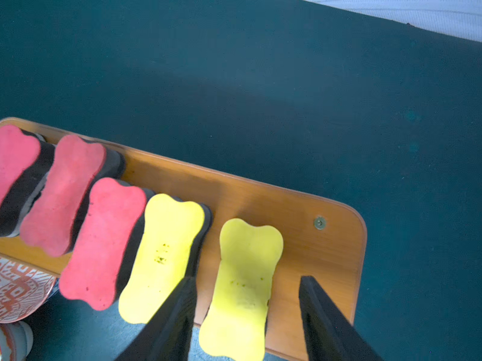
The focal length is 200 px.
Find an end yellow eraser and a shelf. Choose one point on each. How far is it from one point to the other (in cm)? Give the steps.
End yellow eraser: pixel (244, 259), depth ≈ 11.6 cm
Shelf: pixel (307, 212), depth ≈ 14.0 cm
Difference in the image plane ≈ 4.9 cm
Depth difference = 14.0 - 11.6 = 2.4 cm
Distance = √(difference in the image plane² + depth difference²) = √(4.9² + 2.4²) = 5.5 cm
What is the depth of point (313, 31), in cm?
32.9
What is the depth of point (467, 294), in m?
0.250
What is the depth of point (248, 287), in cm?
11.2
